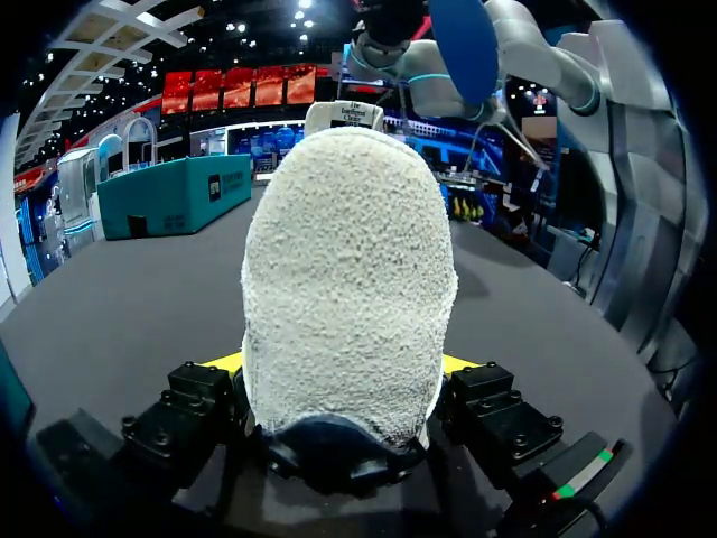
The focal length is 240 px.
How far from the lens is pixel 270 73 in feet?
12.469

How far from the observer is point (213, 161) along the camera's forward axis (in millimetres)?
400

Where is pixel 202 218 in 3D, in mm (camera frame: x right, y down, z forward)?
(-288, -98, 389)

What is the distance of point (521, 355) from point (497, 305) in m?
0.077

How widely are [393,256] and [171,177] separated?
44.3 cm

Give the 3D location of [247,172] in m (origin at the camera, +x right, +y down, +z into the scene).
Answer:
(-0.307, -0.285, 0.614)

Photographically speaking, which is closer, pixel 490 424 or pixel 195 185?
pixel 490 424

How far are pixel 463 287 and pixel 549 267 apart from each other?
1079mm

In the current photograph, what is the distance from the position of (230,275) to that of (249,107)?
5812 mm

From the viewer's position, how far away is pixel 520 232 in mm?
2951

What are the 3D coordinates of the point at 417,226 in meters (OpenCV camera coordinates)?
(0.016, -0.010, 0.055)

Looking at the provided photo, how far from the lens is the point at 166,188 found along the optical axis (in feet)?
1.033

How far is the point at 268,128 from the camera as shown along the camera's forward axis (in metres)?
4.550

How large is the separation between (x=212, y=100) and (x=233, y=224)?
588.6 centimetres

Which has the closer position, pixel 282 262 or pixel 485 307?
pixel 282 262

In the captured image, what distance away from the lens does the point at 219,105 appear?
12.787ft

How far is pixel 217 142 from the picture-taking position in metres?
4.403

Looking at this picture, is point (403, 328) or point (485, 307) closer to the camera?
point (403, 328)

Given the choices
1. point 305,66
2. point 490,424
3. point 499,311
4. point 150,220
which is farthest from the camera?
point 305,66

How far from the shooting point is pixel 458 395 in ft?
0.216

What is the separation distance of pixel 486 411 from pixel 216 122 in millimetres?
6194

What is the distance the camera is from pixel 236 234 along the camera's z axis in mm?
368

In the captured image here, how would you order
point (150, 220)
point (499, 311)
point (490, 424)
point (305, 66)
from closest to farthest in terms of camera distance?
1. point (490, 424)
2. point (499, 311)
3. point (150, 220)
4. point (305, 66)
